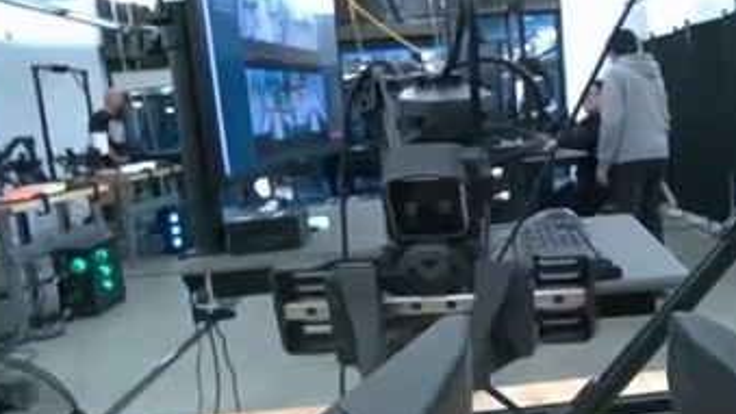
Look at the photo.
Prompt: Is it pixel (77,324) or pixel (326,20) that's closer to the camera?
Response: pixel (326,20)

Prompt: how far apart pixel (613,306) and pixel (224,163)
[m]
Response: 0.61

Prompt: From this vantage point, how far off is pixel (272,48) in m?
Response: 1.28

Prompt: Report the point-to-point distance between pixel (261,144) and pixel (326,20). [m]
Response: 0.51

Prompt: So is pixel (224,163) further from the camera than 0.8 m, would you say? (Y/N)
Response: Y

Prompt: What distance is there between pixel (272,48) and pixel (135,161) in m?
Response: 4.49

